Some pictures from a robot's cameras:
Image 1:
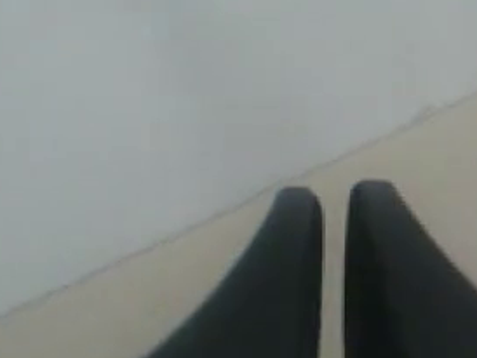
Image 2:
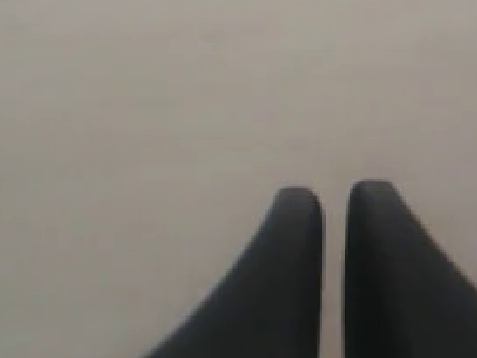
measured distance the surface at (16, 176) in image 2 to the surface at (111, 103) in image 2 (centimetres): 6.5
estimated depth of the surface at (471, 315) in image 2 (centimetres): 8.2
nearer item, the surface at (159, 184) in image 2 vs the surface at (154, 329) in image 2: surface at (154, 329) in image 2
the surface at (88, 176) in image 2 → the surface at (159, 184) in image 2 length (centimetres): 3.9
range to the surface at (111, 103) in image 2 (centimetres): 48.2
